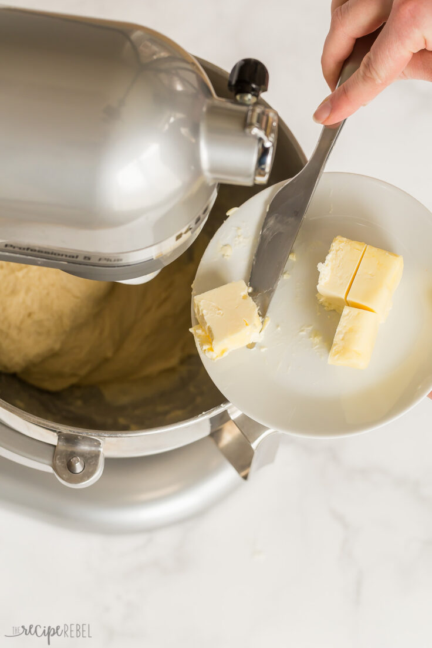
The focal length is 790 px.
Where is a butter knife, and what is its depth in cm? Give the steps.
Pixel: (296, 201)
Edges: (255, 302), (374, 31)
Apparent size = sqrt((374 - 255)^2 + (302 - 31)^2) = 296 px
Real size: about 20.5 cm
Depth = focal length * real size / apparent size = 790 * 20.5 / 296 = 54.7 cm
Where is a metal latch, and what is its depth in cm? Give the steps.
Pixel: (77, 459)
Edges: (70, 433), (84, 486)
Apparent size = sqrt((84 - 70)^2 + (486 - 433)^2) = 55 px
Real size: about 3.8 cm
Depth = focal length * real size / apparent size = 790 * 3.8 / 55 = 54.6 cm
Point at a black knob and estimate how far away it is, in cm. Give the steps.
Pixel: (248, 80)
Edges: (242, 101), (255, 58)
Apparent size = sqrt((255 - 242)^2 + (101 - 58)^2) = 45 px
Real size: about 2.5 cm
Depth = focal length * real size / apparent size = 790 * 2.5 / 45 = 43.9 cm
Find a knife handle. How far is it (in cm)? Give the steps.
Pixel: (337, 128)
Edges: (312, 175), (368, 33)
Apparent size = sqrt((368 - 312)^2 + (175 - 33)^2) = 153 px
Real size: about 10.6 cm
Depth = focal length * real size / apparent size = 790 * 10.6 / 153 = 54.7 cm
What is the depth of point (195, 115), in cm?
40.4
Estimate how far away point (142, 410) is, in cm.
66.0
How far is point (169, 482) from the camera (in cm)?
62.6
